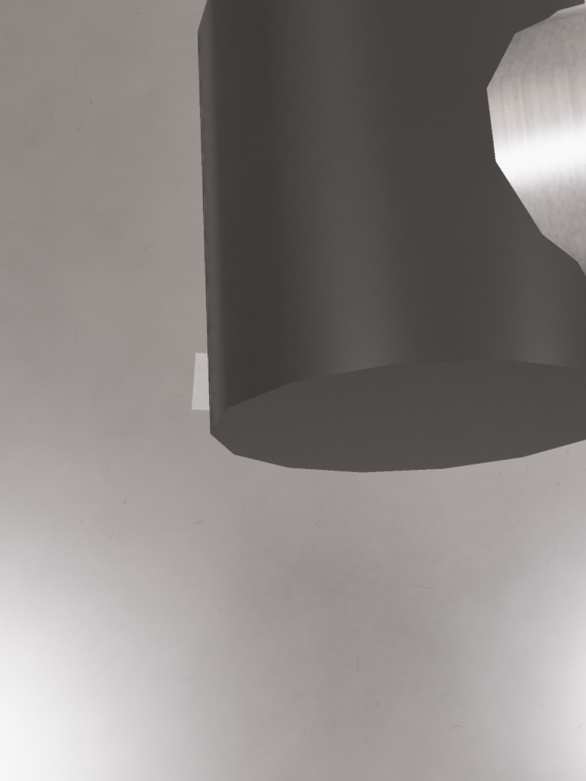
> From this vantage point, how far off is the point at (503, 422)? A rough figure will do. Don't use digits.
Thirty-three centimetres.
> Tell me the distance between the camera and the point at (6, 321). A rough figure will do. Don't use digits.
Eighty-nine centimetres.
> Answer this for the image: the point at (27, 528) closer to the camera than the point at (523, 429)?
No.
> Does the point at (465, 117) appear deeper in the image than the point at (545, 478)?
No.
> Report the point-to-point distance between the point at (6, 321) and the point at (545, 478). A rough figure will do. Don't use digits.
Thirty-eight centimetres.
